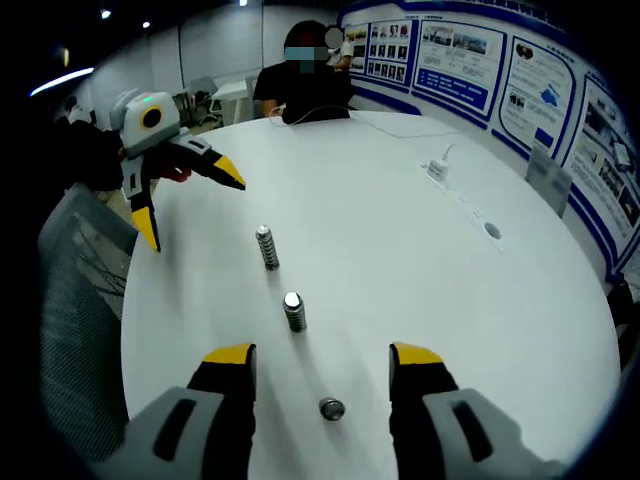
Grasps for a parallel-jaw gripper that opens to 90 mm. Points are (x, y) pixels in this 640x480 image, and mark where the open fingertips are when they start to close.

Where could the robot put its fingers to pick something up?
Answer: [[273, 320], [317, 311]]

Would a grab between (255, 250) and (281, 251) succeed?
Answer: Yes

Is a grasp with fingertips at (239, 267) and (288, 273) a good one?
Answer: No

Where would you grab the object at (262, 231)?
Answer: [[254, 248], [283, 251]]

